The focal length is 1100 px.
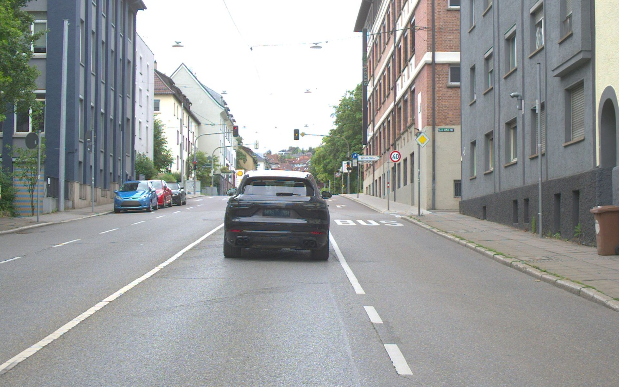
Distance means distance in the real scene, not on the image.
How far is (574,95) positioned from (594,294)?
1139 centimetres

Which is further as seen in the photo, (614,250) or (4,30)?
(4,30)

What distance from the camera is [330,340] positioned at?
10474 mm

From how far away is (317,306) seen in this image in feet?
43.3

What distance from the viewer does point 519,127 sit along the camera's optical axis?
32966mm

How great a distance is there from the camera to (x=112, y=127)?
6163 cm

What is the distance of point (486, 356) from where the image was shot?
32.2 feet

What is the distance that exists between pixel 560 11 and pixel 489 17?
35.4 feet

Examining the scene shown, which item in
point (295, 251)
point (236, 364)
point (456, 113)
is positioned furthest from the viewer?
point (456, 113)

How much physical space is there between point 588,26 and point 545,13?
5.87 metres

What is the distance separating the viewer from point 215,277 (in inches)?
662

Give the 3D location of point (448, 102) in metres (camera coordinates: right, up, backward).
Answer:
(6.78, 4.17, -53.08)

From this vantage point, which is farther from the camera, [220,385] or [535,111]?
[535,111]

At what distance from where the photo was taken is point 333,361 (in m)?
9.30

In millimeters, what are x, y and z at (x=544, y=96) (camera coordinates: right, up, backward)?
(6231, 2427, -29103)

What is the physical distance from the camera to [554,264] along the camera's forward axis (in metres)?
19.8

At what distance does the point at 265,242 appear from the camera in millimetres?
19536

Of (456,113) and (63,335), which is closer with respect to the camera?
(63,335)

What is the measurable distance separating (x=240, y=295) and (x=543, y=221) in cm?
1582

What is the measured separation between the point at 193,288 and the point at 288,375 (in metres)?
6.76

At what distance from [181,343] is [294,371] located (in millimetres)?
1701

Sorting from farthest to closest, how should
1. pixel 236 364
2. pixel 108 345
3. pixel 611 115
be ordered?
pixel 611 115 → pixel 108 345 → pixel 236 364

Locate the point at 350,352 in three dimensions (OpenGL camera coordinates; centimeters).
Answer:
(38, -142, -969)
